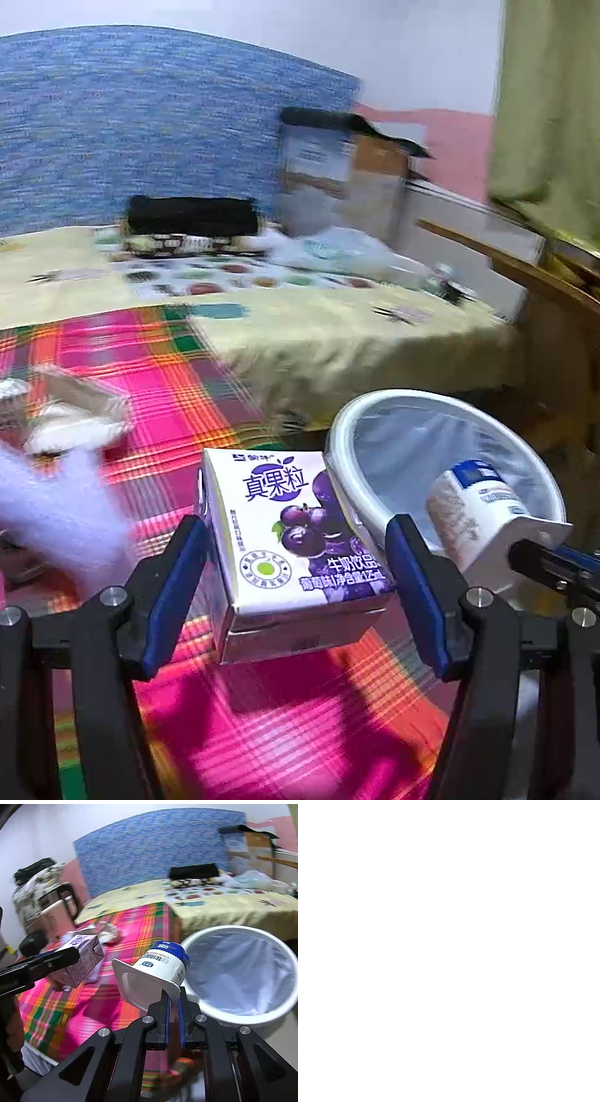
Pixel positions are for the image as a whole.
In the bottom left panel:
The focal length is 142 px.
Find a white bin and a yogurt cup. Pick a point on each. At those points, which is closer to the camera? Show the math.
White bin: at (289, 994), depth: about 16.1 cm
Yogurt cup: at (161, 968), depth: about 11.6 cm
Depths: 11.6 < 16.1
Closer: yogurt cup
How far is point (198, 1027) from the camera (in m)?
0.07
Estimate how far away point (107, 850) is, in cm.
108.2
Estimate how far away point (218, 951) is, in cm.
33.0
